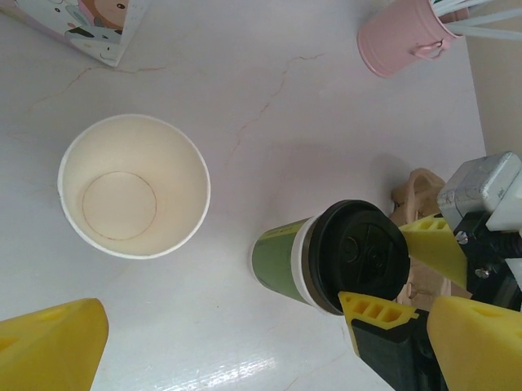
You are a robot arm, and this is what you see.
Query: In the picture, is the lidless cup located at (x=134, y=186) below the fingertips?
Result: No
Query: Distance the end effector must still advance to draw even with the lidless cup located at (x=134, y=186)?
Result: 19.4 centimeters
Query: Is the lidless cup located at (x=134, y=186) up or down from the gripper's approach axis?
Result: Down
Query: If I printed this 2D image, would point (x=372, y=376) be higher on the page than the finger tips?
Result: No
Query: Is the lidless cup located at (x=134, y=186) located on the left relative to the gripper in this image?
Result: Yes
